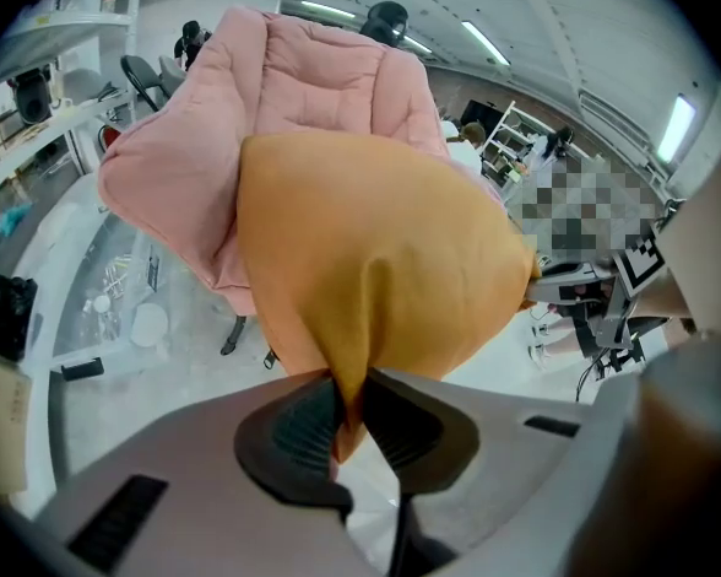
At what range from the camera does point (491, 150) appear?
9.371ft

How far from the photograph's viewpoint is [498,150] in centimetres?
271.5

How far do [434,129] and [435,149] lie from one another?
0.294ft

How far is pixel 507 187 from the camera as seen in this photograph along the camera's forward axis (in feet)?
6.090

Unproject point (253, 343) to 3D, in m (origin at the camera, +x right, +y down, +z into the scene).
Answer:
(-0.359, 0.188, 0.556)

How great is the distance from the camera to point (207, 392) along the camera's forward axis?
0.429m

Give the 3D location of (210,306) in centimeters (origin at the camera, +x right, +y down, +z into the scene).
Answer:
(-56.4, 7.3, 57.5)

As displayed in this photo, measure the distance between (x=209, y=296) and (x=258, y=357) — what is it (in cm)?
32.6

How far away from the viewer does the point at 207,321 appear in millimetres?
543

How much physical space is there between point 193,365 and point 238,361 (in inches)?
6.43

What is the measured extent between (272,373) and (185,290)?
50.1 cm

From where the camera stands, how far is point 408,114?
1.337 feet

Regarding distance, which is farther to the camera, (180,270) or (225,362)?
(180,270)

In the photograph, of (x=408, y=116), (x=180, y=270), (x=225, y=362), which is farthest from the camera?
(x=180, y=270)

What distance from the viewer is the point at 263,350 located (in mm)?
554

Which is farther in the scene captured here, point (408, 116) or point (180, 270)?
point (180, 270)

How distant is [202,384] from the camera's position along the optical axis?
43.4 centimetres

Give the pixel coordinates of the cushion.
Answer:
(378, 263)
